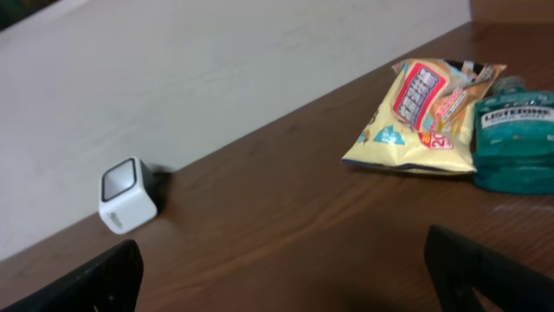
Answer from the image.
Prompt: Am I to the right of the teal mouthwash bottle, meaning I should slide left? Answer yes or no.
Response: No.

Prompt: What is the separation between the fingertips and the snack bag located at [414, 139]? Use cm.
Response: Around 25.4cm.

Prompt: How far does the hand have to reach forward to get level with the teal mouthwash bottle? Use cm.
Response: Around 20.9cm.

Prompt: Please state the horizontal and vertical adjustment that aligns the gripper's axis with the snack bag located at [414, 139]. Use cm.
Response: Right: 14.6cm / down: 3.7cm.

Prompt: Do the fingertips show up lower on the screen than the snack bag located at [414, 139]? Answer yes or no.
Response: Yes.

